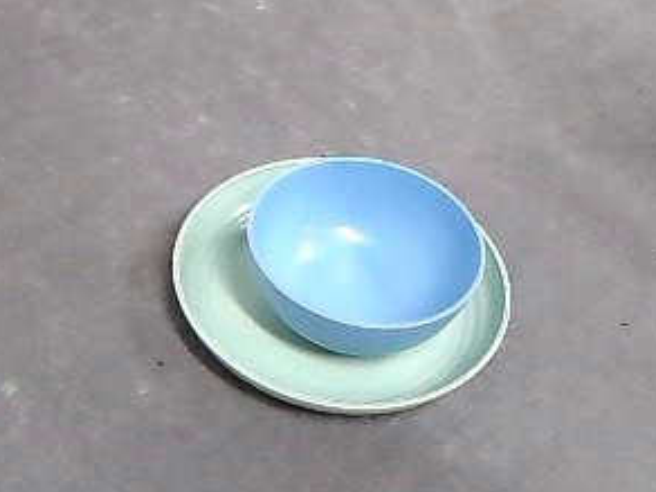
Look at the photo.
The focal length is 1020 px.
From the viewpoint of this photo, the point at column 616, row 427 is 57.3 centimetres away.
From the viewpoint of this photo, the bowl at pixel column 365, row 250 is 62.7 centimetres away.
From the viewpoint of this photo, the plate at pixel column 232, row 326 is 57.5 centimetres away.
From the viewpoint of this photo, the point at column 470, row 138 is 74.4 centimetres away.
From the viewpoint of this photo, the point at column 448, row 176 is 71.0 centimetres away.
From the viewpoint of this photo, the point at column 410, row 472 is 53.2 centimetres away.
